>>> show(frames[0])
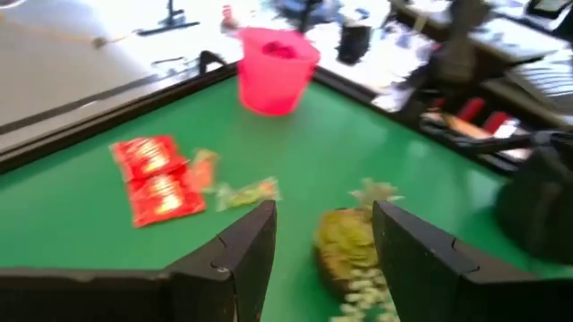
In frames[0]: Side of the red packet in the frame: left.
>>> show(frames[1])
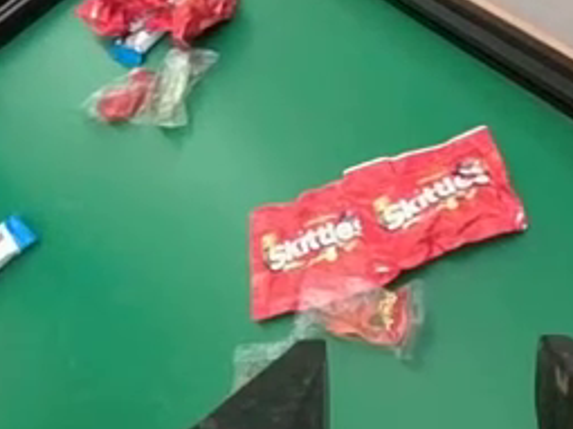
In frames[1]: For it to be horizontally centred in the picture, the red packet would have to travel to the left.
